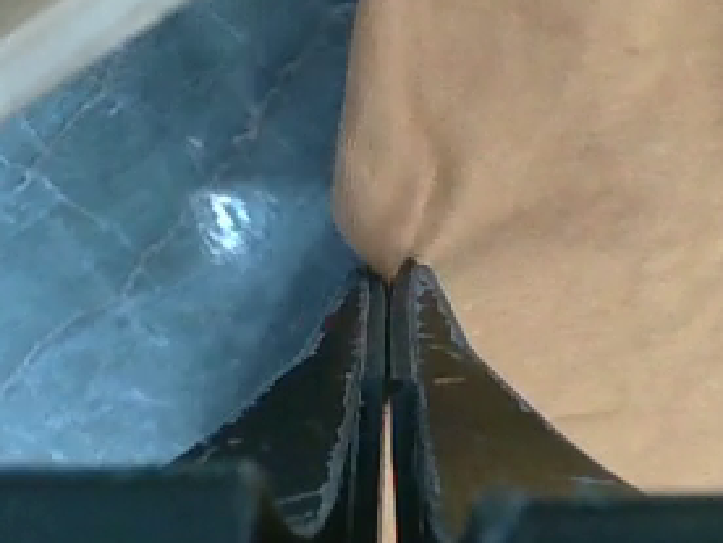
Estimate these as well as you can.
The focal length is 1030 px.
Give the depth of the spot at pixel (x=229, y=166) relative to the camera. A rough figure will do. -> 16 cm
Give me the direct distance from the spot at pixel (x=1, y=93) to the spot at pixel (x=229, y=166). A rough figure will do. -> 6 cm
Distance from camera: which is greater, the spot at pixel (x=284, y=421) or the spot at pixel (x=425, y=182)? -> the spot at pixel (x=425, y=182)
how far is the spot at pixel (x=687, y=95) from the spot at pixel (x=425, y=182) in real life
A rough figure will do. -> 4 cm
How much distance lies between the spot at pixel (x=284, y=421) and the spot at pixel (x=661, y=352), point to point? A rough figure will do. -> 11 cm
